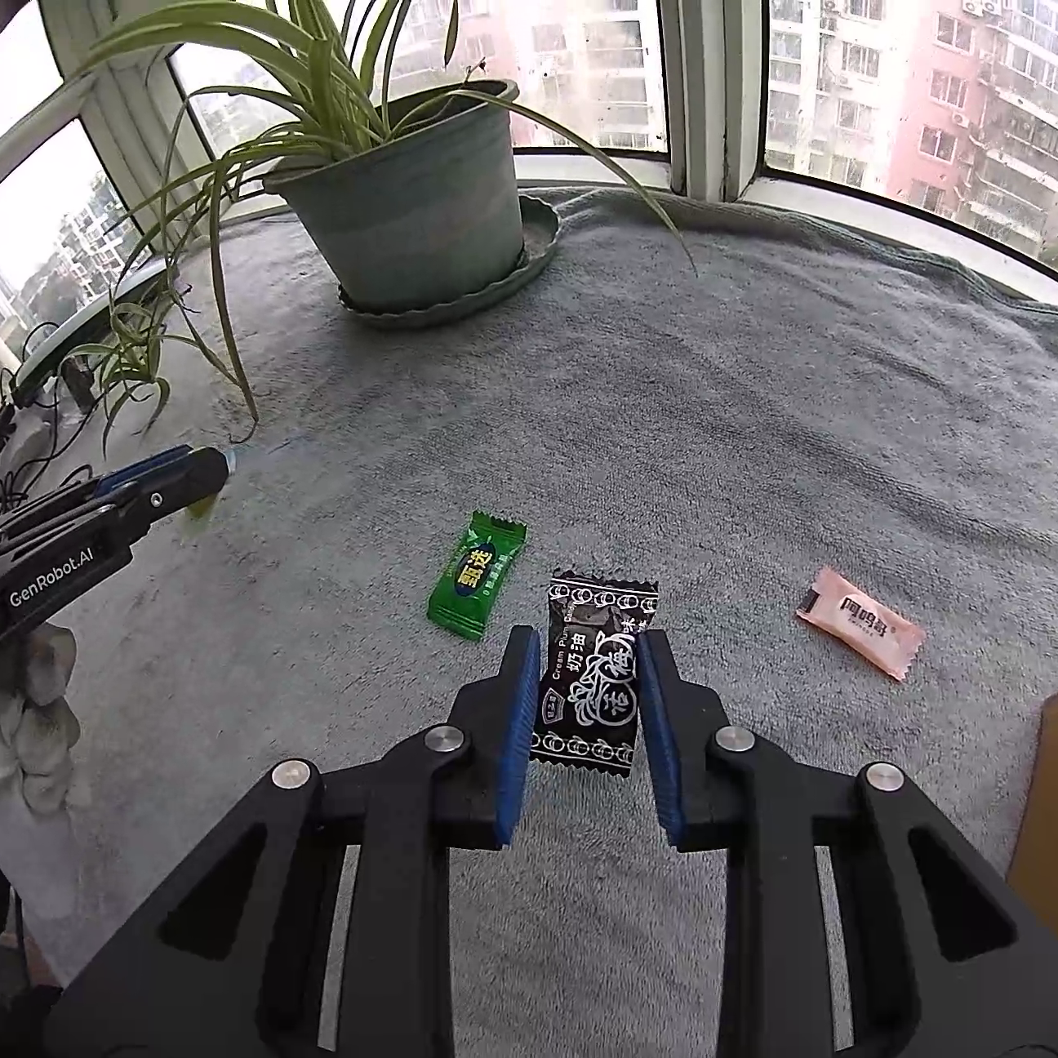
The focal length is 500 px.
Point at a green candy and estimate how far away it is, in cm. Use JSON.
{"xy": [463, 598], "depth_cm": 18.2}
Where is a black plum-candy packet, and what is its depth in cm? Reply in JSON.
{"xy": [585, 723], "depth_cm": 11.5}
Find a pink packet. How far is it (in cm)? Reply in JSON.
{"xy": [834, 606], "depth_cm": 16.4}
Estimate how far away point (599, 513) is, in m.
0.197
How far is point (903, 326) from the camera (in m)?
0.230
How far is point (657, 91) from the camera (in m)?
0.268
